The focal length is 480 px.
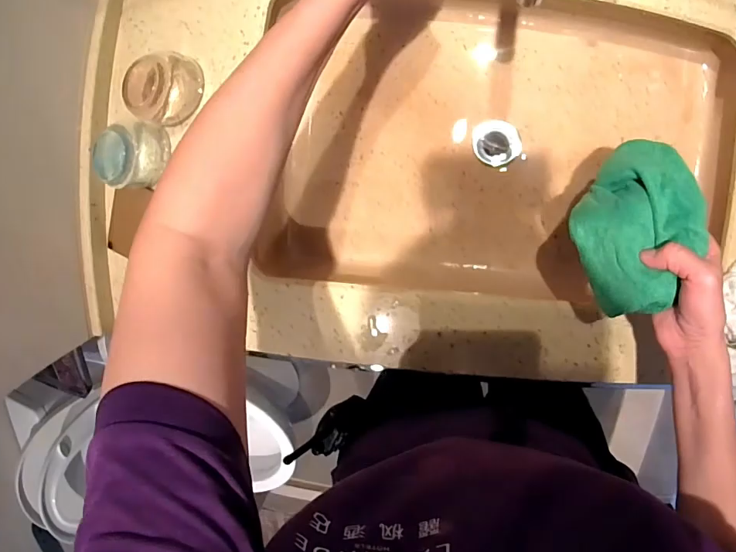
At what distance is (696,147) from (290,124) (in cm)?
53.2

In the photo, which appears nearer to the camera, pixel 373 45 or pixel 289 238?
pixel 373 45

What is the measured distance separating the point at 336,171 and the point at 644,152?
1.286ft

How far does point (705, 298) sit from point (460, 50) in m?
0.43

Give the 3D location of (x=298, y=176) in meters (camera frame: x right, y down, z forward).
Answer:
(-0.100, -0.135, 0.646)

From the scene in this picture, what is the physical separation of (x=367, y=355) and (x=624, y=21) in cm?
54.4

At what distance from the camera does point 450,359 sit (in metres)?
0.55

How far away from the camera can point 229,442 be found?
0.21 meters

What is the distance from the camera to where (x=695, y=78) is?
0.49 metres

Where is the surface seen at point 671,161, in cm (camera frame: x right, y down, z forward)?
(26.0, -10.4, 34.4)

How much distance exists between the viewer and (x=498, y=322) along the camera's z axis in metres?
0.52

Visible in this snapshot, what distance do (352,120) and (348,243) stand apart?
0.17 meters

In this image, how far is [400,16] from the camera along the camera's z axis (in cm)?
55.1

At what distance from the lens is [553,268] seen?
1.919 ft

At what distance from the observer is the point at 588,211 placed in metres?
0.36

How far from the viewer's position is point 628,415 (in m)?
1.32

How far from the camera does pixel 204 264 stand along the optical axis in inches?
10.59

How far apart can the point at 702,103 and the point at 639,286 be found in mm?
361

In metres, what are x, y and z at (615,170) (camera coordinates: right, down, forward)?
(0.221, -0.099, 0.383)
